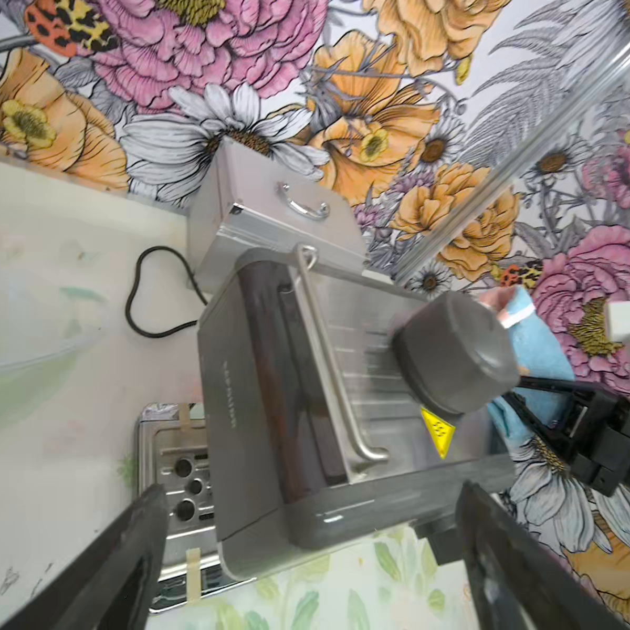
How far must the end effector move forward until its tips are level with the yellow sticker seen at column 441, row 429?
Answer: 112mm
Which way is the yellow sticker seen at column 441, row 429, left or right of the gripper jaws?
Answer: Right
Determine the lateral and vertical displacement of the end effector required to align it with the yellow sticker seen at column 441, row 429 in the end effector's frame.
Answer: Right 83mm / down 87mm
